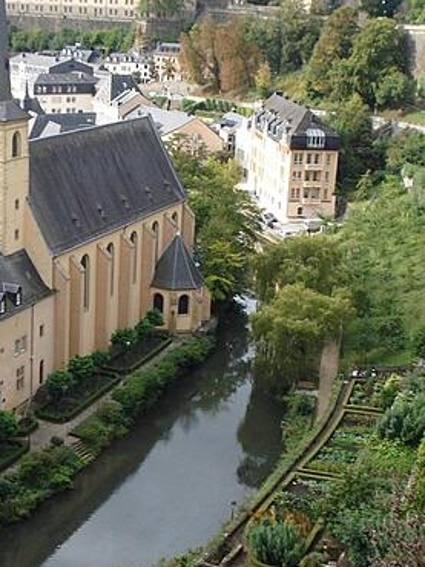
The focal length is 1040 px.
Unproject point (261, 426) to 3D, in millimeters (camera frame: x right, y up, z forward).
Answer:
(2226, -6517, 47109)

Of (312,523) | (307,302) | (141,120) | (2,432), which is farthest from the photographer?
(141,120)

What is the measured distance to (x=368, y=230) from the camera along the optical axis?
2780 inches

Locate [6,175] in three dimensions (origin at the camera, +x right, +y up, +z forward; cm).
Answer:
(-864, 455, 4323)

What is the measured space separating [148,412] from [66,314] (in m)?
5.83

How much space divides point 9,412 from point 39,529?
604 centimetres

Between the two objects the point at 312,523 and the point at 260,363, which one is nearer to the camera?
the point at 312,523

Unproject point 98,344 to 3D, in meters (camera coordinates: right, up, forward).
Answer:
(-5.64, -3.01, 51.24)

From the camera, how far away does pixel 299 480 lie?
37602 mm

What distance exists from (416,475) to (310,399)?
56.3 feet

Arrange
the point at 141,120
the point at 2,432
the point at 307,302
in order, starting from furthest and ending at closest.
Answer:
the point at 141,120, the point at 307,302, the point at 2,432

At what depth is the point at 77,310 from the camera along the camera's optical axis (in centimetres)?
4820

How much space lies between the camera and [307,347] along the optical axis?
4758 centimetres

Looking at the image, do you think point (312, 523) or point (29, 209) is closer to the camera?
point (312, 523)

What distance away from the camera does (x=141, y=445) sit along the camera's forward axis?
44.1 meters

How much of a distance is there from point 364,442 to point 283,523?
26.5ft

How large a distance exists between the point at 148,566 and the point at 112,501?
543cm

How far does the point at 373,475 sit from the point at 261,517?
3963 mm

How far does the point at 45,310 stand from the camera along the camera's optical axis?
150ft

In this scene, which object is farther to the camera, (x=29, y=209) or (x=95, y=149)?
(x=95, y=149)

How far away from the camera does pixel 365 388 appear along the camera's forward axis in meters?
46.1

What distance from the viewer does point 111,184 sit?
55.0 meters

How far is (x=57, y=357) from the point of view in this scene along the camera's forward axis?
4738 centimetres
